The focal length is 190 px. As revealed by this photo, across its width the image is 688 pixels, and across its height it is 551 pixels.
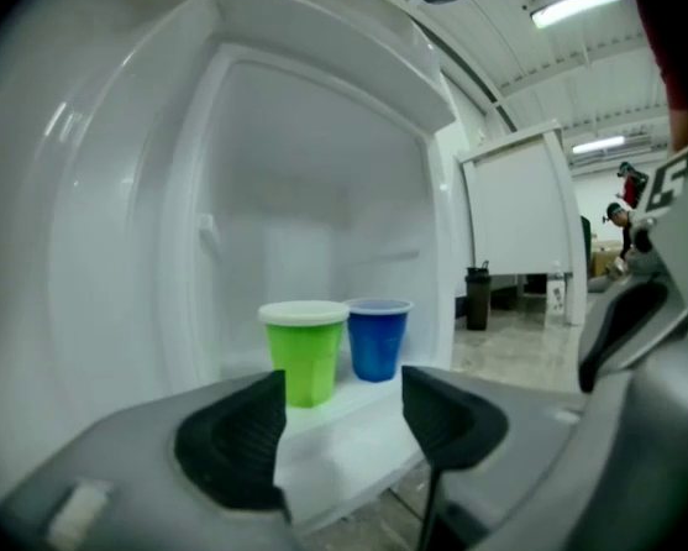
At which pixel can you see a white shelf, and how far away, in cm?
(342, 442), 12.1 cm

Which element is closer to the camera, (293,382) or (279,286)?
(293,382)

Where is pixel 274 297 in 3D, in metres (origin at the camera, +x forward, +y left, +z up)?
(0.254, 0.098, -0.031)

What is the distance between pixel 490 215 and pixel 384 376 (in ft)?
3.096

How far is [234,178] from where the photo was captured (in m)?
0.227

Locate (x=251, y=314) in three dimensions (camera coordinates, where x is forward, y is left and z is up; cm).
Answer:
(23.4, 12.5, -5.3)

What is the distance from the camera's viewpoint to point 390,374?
175mm

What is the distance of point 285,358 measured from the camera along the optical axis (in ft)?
0.421

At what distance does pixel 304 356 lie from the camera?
129 millimetres

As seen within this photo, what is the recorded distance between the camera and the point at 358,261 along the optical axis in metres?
0.304

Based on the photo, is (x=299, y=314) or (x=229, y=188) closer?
(x=299, y=314)

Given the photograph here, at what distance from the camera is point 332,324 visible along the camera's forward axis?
13.6 centimetres

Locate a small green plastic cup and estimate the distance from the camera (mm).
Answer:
(303, 355), 129 mm

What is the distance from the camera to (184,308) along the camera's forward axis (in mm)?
76

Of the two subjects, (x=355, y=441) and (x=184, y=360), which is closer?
(x=184, y=360)

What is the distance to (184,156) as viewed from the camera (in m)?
0.075

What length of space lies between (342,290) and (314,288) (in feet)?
0.172

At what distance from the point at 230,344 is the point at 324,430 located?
16.7cm

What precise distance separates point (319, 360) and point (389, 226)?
20.1cm
